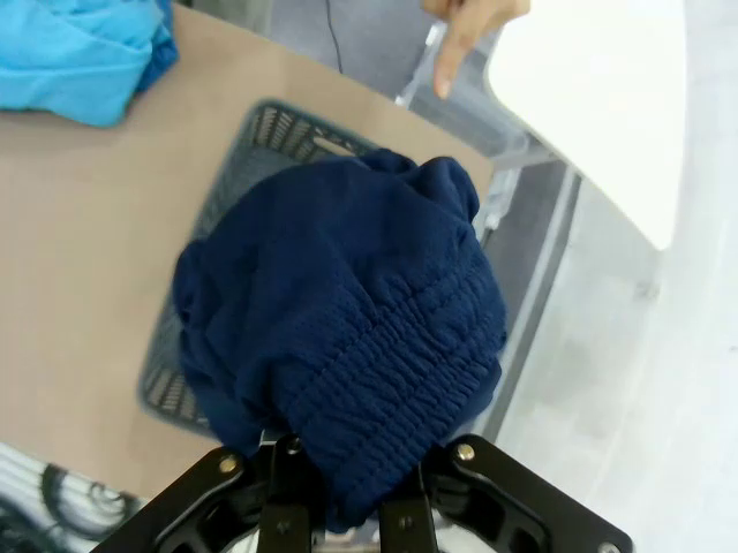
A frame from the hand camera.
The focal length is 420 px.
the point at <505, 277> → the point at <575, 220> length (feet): 1.4
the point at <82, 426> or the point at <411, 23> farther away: point at <411, 23>
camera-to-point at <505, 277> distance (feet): 5.5
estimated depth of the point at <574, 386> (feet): 4.6
